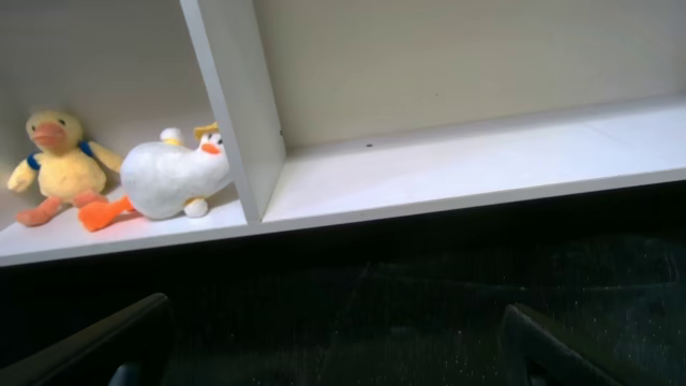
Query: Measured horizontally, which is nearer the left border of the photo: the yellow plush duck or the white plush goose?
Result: The yellow plush duck.
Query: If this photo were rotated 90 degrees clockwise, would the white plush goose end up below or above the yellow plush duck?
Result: Below.
